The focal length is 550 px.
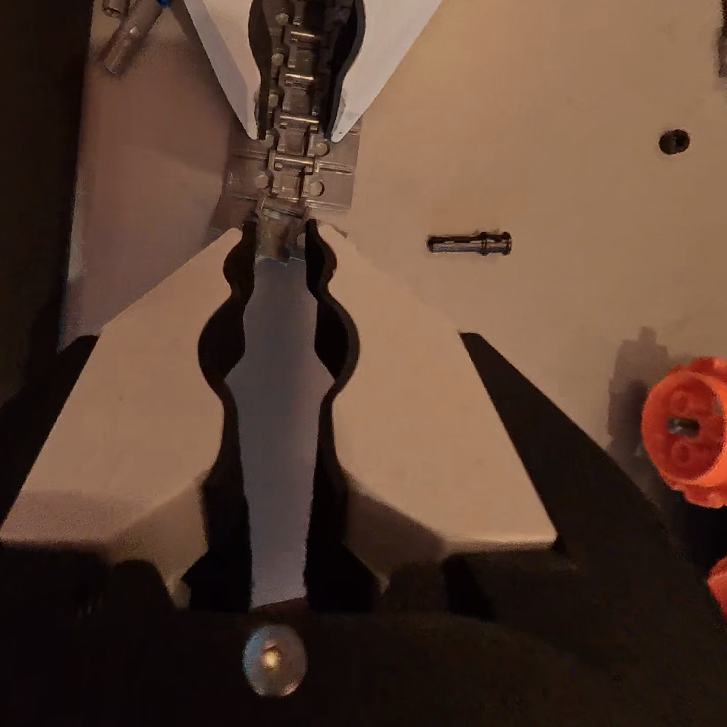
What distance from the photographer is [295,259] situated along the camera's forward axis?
162 mm

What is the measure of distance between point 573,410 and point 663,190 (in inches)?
3.02

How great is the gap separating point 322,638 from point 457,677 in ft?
0.04

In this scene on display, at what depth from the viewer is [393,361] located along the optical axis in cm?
9.2

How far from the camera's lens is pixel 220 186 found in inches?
6.02

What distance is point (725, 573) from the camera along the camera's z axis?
0.516ft

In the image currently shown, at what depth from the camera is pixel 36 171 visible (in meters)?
0.13

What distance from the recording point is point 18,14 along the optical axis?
0.377 feet

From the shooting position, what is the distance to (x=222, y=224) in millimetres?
154

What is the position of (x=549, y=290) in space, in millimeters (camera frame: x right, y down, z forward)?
(57, -26, 184)

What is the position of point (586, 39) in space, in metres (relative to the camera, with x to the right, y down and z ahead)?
(0.069, -0.104, 0.172)

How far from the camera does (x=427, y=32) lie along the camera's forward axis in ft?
0.52

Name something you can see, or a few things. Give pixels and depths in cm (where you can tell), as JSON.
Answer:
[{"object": "single grey track link", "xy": [278, 240], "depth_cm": 15.8}, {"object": "chain", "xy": [297, 166]}, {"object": "black pin", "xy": [470, 244], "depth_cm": 17.0}]
